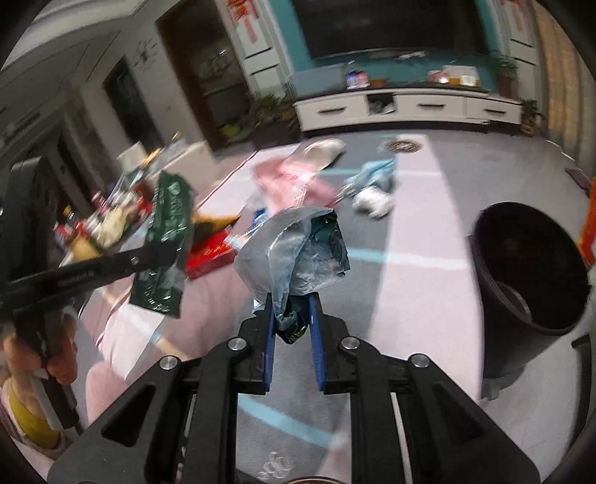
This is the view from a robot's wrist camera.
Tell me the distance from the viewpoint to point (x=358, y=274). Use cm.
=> 25.4 cm
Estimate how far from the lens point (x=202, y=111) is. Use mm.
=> 2500 mm
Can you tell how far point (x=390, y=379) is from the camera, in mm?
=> 63 mm
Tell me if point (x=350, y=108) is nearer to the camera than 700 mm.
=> no
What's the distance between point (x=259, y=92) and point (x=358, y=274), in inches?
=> 93.4 in
